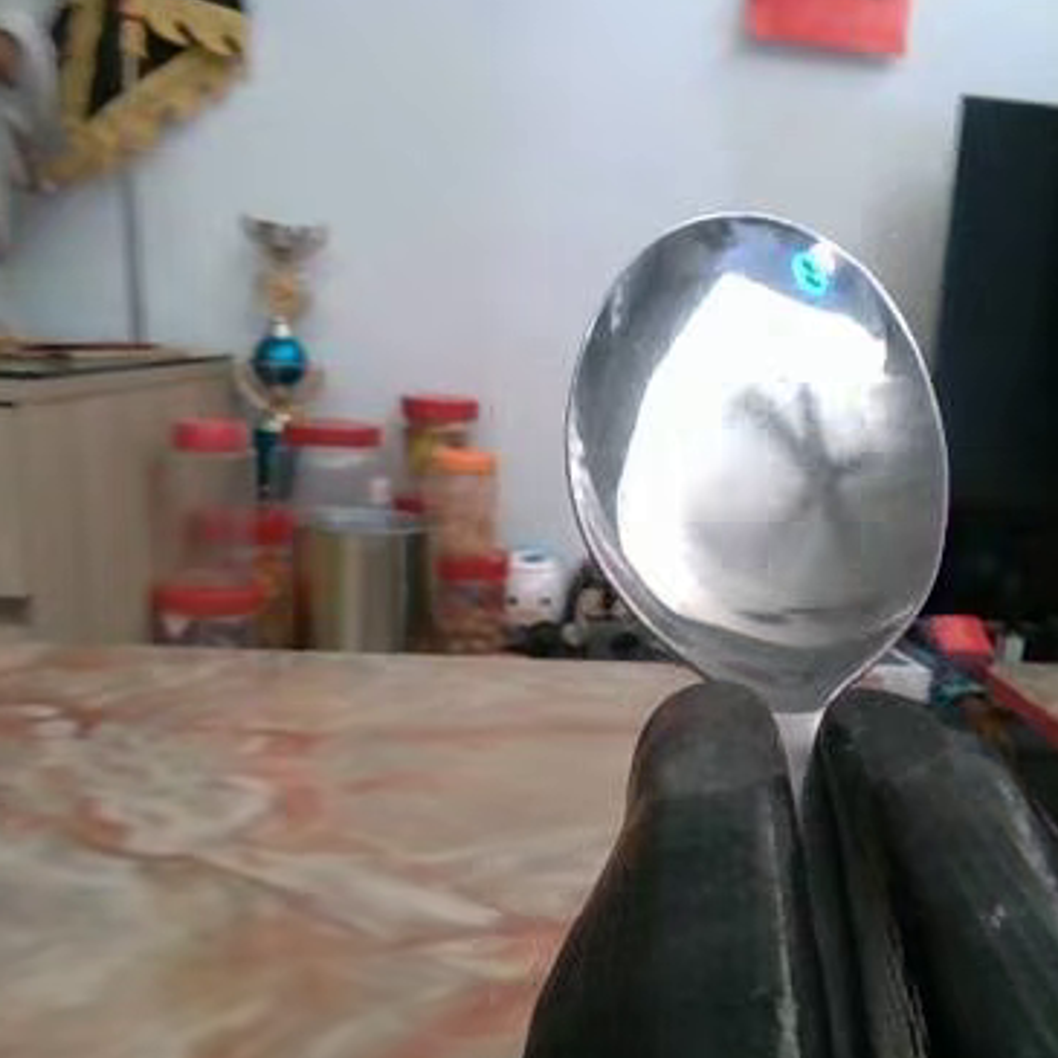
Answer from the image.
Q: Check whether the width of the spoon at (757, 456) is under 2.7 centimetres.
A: nope
